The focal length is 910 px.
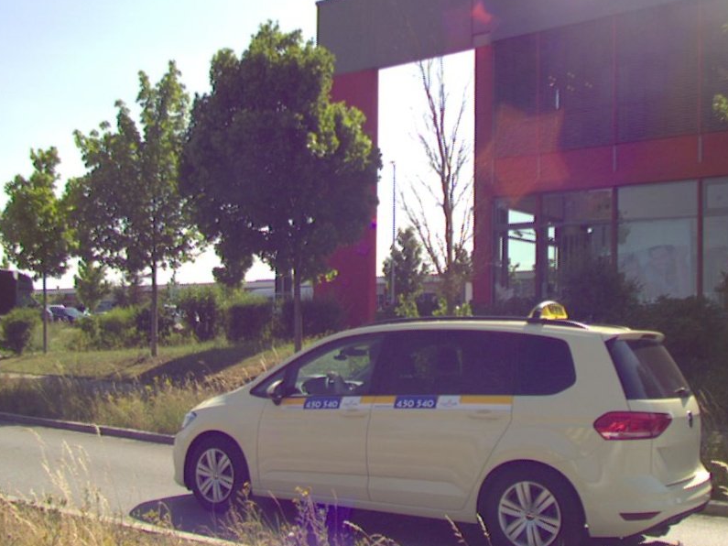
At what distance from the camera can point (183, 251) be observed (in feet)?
82.2

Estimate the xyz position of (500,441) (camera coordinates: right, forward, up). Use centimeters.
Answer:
(90, 612, -109)

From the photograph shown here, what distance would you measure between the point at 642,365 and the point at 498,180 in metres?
21.5

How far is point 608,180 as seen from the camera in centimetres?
2488

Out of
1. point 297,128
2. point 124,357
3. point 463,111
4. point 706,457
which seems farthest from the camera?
point 124,357

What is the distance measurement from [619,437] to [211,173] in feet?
51.1

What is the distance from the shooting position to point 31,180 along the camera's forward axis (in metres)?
28.1

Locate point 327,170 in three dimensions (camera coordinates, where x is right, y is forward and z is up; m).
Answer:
(-0.88, 20.98, 2.27)

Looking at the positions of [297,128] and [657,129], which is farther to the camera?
[657,129]

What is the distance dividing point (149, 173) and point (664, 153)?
533 inches

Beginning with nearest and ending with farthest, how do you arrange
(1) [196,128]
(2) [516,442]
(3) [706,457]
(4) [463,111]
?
(3) [706,457] → (2) [516,442] → (4) [463,111] → (1) [196,128]

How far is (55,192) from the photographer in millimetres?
28810

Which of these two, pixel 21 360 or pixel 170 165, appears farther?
pixel 21 360

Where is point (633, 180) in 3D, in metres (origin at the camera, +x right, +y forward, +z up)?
(7.02, 24.47, 2.36)

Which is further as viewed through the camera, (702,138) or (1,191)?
(1,191)

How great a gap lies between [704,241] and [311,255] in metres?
9.98

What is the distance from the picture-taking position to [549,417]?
5.98 meters

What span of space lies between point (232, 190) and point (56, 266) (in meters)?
10.4

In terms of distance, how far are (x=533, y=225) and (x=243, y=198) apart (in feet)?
31.1

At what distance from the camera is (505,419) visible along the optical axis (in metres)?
6.12

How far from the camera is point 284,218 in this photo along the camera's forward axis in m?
21.2

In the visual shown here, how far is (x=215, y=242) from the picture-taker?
76.7 ft

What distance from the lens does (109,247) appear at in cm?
2447
